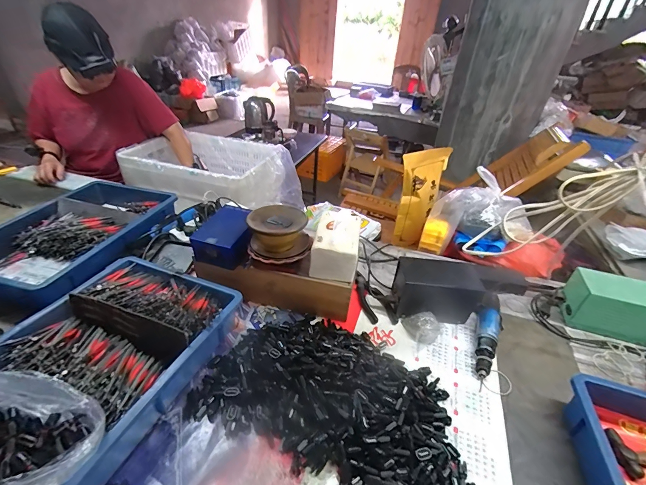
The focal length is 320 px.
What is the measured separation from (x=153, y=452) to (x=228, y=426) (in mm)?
104

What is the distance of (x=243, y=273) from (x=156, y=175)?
694 mm

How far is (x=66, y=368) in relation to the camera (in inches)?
18.98

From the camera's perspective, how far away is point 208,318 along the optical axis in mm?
545

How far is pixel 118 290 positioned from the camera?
0.61 metres

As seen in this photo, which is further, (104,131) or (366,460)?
(104,131)

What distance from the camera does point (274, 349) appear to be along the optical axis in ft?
1.81

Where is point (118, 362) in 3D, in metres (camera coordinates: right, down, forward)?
(-0.323, 0.189, 0.506)

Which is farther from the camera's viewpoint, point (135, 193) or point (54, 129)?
point (54, 129)

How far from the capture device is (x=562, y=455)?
0.48 metres

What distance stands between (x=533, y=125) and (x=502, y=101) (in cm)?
22.5

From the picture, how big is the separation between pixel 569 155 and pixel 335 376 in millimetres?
1141

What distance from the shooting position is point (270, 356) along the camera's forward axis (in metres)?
0.54

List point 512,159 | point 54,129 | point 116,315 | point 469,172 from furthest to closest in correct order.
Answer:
point 469,172, point 512,159, point 54,129, point 116,315

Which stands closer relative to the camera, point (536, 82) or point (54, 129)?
point (54, 129)

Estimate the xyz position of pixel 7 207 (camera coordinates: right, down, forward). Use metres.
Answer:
(-0.969, -0.107, 0.984)

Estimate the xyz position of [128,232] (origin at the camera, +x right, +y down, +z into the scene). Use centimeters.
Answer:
(-47.7, -2.3, 78.3)

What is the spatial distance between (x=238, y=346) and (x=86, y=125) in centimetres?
113.8

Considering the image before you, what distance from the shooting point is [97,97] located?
115.3 cm

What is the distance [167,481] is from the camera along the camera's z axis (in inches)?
16.80

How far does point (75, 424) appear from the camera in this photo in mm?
428

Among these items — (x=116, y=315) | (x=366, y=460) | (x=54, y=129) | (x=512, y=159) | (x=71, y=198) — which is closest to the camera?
(x=366, y=460)

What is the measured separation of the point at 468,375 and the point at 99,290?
70.7 cm
